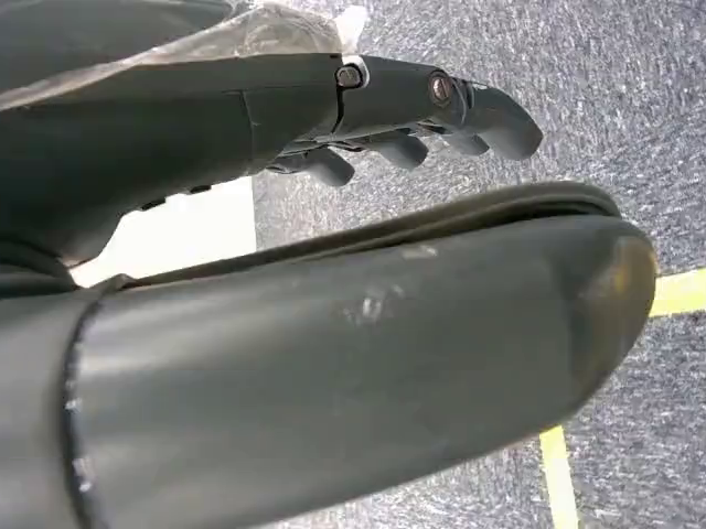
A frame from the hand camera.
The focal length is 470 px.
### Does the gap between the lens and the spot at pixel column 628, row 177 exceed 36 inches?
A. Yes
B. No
B.

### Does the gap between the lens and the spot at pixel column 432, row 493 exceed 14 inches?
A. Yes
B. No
A.

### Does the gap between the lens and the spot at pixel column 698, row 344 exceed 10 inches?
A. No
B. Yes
B.

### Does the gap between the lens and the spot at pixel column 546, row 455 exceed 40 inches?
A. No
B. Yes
A.

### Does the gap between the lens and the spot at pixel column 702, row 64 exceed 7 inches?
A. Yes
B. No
A.

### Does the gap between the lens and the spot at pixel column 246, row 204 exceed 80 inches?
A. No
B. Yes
A.

